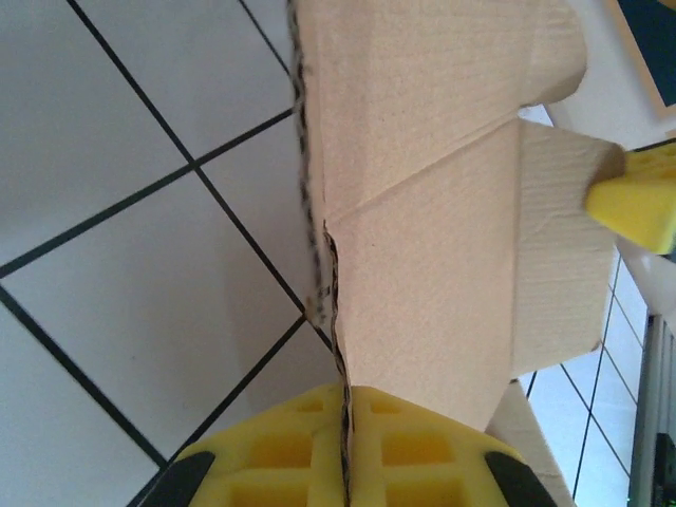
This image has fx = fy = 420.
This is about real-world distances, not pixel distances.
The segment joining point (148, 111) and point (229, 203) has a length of 6 cm.
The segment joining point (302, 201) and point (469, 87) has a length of 13 cm.
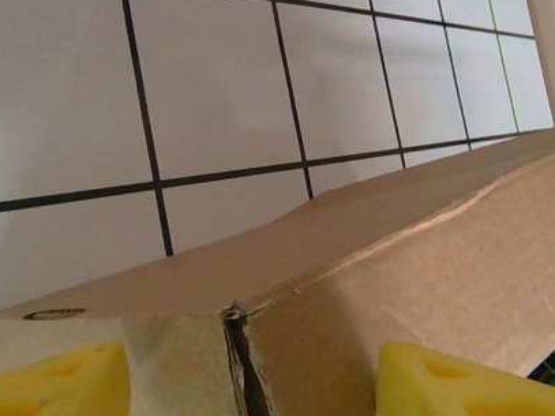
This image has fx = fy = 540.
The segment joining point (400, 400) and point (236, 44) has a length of 24 cm.
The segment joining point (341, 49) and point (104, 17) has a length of 17 cm.
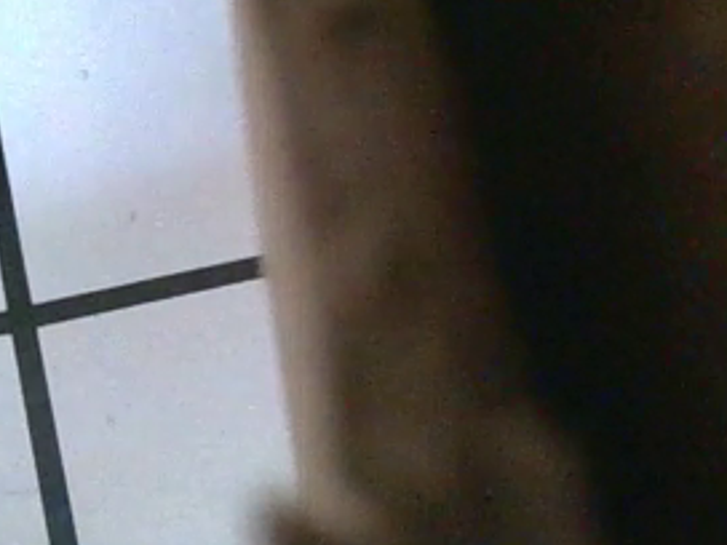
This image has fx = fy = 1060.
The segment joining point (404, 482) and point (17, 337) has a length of 6 cm.
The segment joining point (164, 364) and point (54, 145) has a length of 4 cm.
